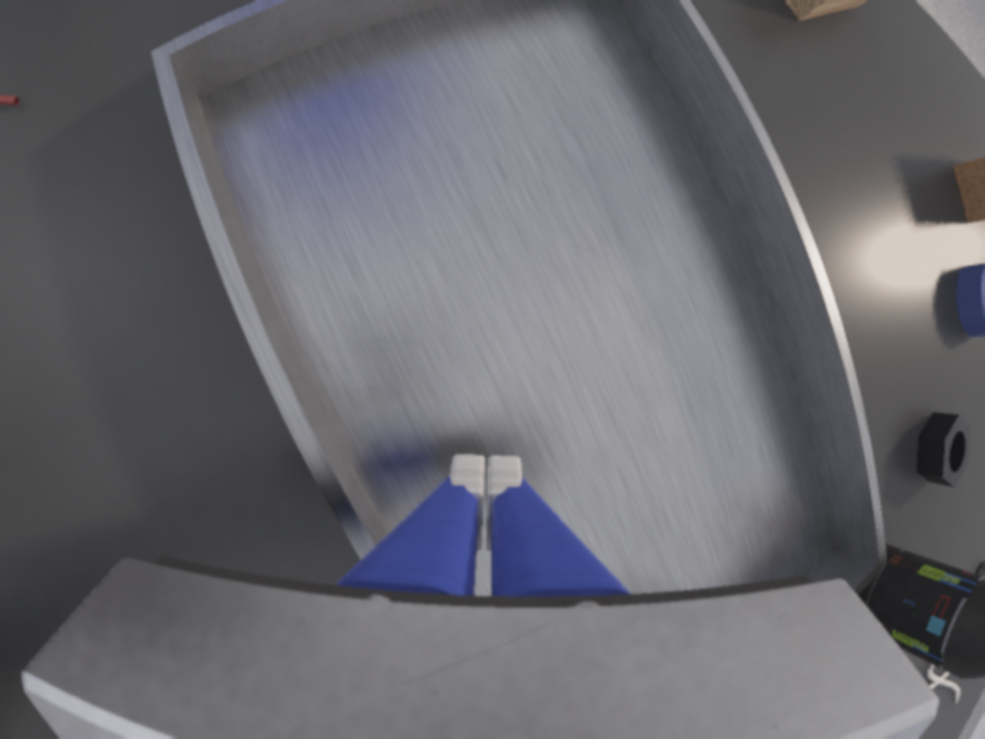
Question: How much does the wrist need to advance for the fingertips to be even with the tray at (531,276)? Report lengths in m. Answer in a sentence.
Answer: Only counting the approach direction, the tray at (531,276) is forward of the fingertip plane by 0.044 m.

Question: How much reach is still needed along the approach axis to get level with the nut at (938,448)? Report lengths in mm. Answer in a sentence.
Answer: Along the gripper's pointing direction, the nut at (938,448) lies ahead of the fingertips by 58 mm.

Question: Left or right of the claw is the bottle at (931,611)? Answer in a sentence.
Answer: Relative to the gripper, the bottle at (931,611) is on the right.

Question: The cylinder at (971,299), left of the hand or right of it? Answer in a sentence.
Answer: For alignment with the cylinder at (971,299), the direction of travel is right.

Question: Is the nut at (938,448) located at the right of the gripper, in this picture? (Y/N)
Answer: Y

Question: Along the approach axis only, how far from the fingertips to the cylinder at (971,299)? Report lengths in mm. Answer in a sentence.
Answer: The gripper's remaining advance to be level with the cylinder at (971,299) is 94 mm.

